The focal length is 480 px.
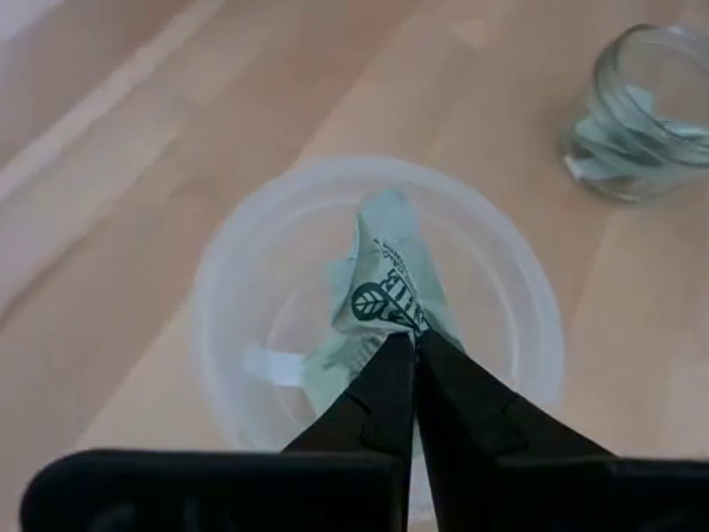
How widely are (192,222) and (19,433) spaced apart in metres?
0.09

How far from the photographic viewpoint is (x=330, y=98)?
0.763 ft

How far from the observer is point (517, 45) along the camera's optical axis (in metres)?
0.27

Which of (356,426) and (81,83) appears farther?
(81,83)

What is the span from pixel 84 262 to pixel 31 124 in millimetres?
70

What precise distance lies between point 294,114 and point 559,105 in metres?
0.14

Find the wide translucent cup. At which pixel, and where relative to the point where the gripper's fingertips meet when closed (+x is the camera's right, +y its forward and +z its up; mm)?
(231, 296), offset (-46, 29, 11)

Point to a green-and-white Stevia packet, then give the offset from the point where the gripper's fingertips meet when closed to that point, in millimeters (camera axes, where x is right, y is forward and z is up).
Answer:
(386,274), offset (-3, -1, 18)

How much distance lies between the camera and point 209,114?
0.711 ft

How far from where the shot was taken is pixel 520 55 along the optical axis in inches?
10.57

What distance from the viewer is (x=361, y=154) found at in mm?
222

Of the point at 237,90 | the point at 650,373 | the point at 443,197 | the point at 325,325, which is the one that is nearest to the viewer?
the point at 443,197

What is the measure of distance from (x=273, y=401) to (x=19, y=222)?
0.395 ft

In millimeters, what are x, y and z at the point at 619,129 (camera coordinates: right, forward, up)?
(112, 202, 58)

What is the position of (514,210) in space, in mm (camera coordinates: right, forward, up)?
(75, 224, 26)

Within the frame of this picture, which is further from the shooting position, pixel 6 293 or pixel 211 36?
pixel 211 36

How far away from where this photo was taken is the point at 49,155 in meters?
0.20

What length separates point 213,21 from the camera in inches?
9.46

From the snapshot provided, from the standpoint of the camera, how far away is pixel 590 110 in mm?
213
